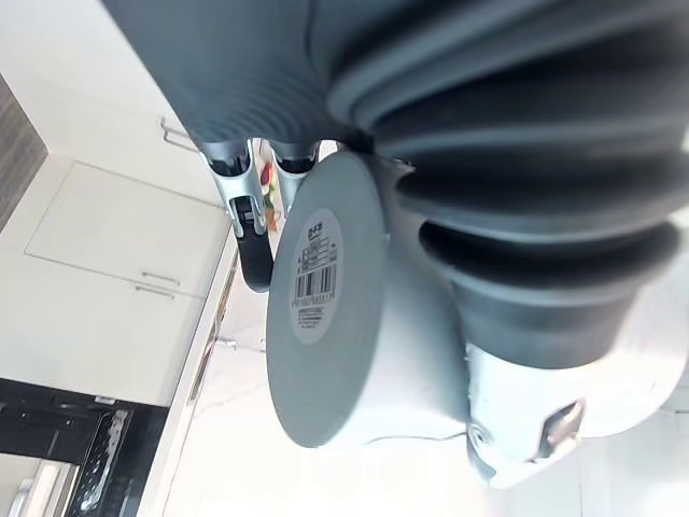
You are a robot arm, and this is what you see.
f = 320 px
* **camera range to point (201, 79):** 7.0 cm
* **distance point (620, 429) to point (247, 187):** 15.5 cm
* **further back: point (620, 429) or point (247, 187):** point (247, 187)
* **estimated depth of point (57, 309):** 108.3 cm
